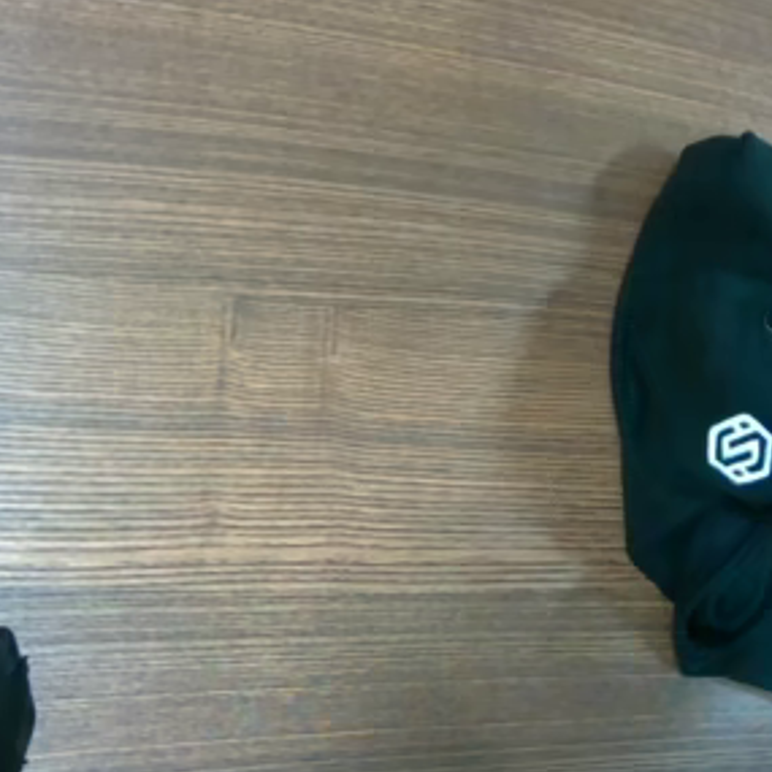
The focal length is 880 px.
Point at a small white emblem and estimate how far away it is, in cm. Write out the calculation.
Position in the image: (740, 442)
Opposite edges: (740, 415), (740, 483)
Apparent span = 483 - 415 = 68 px
Real span ≈ 2.4 cm
Depth = focal length × real span / apparent span = 880 × 2.4 / 68 = 31.1 cm
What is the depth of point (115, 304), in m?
0.297
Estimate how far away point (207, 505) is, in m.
0.293
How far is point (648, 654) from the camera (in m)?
0.335
